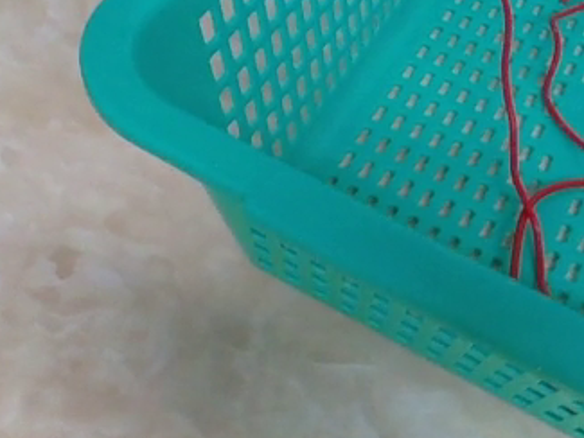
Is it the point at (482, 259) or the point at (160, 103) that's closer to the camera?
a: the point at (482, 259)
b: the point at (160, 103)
b
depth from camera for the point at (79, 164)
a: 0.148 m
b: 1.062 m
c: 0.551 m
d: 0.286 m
d
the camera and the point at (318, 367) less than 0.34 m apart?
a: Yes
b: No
a
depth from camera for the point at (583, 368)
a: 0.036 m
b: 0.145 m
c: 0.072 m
b
